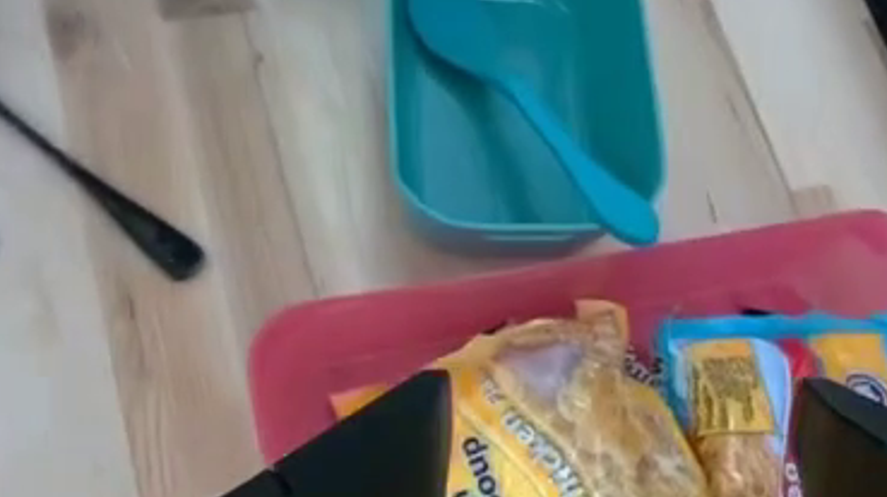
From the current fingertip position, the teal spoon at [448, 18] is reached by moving 5.9 centimeters to the left, 4.0 centimeters up and 27.9 centimeters forward.
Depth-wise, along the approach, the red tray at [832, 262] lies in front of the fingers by 21.9 centimeters.
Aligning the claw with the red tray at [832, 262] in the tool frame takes 10.9 centimeters to the right and 5.7 centimeters down.
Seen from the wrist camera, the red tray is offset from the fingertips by 10.9 centimeters to the right.
